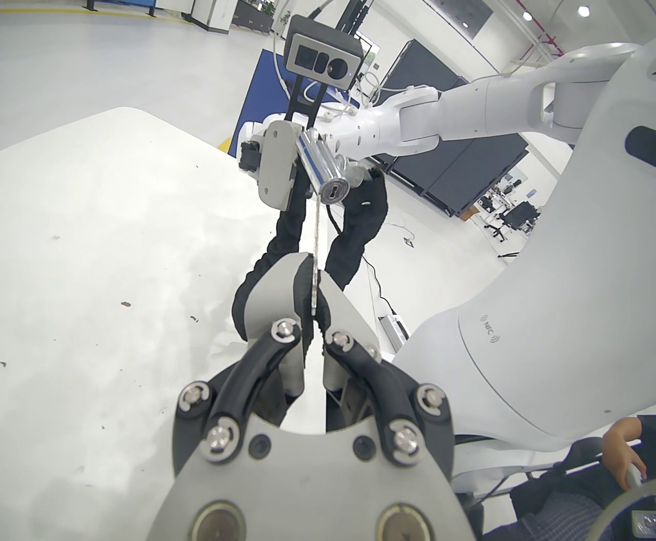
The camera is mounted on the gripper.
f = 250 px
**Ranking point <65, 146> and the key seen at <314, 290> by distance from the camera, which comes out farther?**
point <65, 146>

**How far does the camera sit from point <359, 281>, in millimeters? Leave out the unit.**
1723

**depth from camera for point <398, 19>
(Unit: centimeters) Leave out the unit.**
432.3

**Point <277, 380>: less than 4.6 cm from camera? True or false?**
false

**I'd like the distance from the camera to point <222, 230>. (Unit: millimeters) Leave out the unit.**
468

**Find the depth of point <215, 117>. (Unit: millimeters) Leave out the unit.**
2229

